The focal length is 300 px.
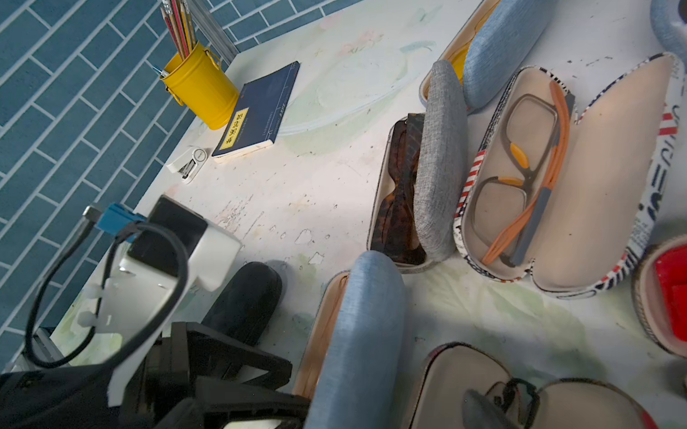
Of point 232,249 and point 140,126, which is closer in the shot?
point 232,249

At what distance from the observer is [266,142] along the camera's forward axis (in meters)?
0.47

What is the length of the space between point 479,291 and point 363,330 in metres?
0.11

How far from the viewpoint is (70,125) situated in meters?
0.59

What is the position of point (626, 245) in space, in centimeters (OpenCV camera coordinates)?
(13.7, 1.4, 15.3)

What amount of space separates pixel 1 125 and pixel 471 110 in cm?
74.8

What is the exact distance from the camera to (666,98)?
7.30 inches

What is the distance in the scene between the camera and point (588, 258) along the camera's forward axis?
0.587 ft

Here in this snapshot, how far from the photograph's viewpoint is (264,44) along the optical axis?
73.3 centimetres

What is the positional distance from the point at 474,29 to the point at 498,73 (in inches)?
3.48

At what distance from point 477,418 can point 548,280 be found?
140 millimetres

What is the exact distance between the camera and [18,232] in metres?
0.53

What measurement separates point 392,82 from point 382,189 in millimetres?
187

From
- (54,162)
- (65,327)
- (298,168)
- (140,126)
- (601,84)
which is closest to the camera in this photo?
(601,84)

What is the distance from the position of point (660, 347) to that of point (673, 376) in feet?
0.06

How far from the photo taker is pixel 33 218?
0.54 metres

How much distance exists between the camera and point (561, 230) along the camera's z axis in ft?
0.69

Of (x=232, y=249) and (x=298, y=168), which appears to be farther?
(x=298, y=168)

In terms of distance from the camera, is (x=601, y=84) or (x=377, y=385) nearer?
(x=377, y=385)

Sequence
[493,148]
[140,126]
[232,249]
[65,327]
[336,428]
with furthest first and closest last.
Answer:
[140,126] → [65,327] → [493,148] → [232,249] → [336,428]

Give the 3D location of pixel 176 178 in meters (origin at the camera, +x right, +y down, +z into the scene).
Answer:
(-0.326, -0.064, 0.582)

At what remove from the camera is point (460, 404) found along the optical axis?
16.3 centimetres

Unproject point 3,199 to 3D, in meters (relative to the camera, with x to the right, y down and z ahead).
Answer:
(-0.603, -0.025, 0.510)
